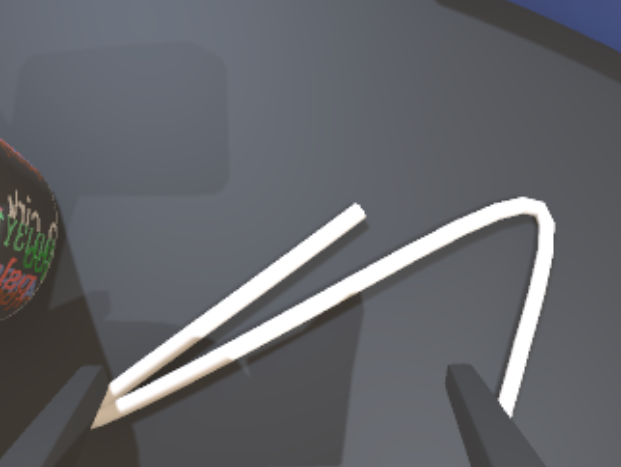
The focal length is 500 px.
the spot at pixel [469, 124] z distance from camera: 7.8 inches
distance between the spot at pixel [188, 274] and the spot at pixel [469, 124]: 5.0 inches
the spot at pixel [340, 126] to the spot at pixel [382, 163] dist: 0.9 inches
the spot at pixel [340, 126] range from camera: 7.8 inches
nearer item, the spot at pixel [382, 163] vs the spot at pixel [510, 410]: the spot at pixel [510, 410]
